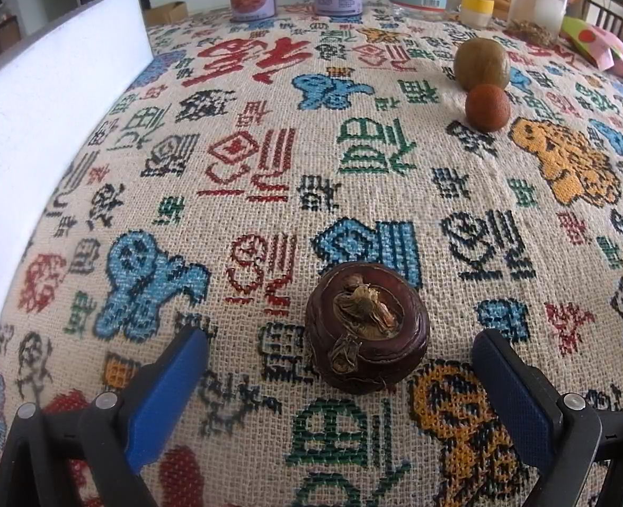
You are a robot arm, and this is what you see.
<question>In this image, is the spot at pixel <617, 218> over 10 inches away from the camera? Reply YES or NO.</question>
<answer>NO</answer>
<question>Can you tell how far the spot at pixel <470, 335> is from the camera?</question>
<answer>4.3 inches</answer>
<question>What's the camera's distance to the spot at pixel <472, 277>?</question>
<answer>4.9 inches</answer>
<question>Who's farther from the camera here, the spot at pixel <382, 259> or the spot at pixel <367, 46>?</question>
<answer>The spot at pixel <367, 46></answer>
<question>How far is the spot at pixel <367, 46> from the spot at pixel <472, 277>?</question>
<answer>9.9 inches</answer>
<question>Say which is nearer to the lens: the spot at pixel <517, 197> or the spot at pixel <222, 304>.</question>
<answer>The spot at pixel <222, 304></answer>
